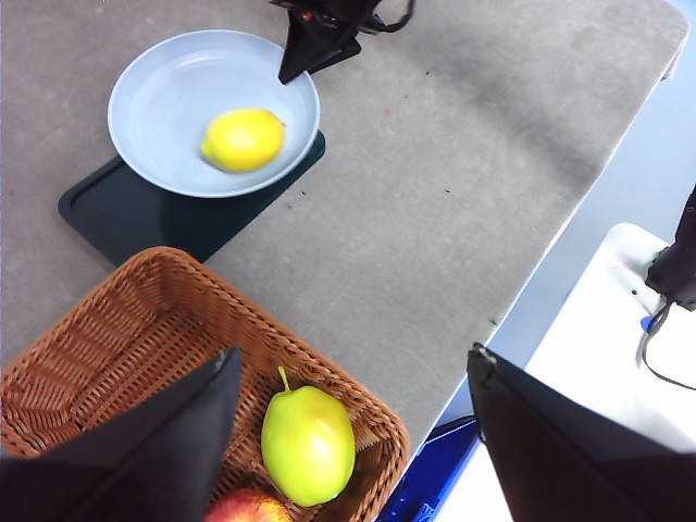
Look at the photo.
how far away is the lemon from the gripper's fingertips in x, y and z? use m and camera axes x right, y down, z forward, measuring from the fingertips. -> (-0.118, -0.156, 0.386)
